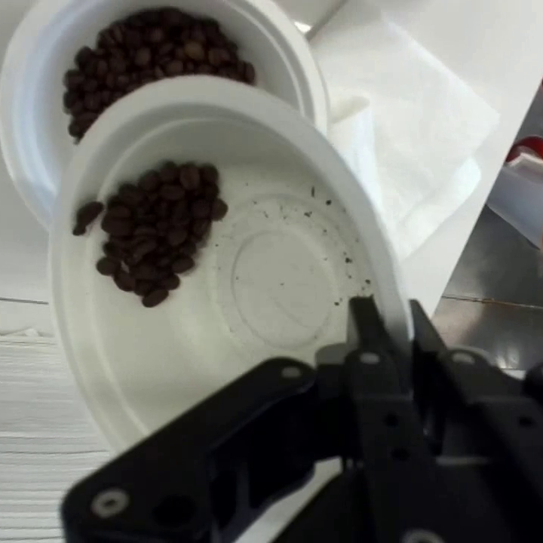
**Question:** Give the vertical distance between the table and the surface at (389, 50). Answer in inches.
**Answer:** approx. 0.9in

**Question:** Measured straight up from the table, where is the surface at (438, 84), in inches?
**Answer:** approx. 1.2in

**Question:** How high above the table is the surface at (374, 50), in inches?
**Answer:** approx. 0.8in

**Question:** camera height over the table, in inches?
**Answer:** approx. 12.7in

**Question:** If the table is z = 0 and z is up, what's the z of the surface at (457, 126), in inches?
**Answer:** approx. 1.3in

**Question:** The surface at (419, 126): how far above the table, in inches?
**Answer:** approx. 1.1in

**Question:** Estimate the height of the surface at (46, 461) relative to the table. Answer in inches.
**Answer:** approx. 4.1in

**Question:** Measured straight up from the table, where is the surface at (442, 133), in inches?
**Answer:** approx. 1.2in

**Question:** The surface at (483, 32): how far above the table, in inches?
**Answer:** approx. 0.0in

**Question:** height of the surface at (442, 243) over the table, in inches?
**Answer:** approx. 0.0in

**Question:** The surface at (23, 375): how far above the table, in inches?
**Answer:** approx. 1.5in

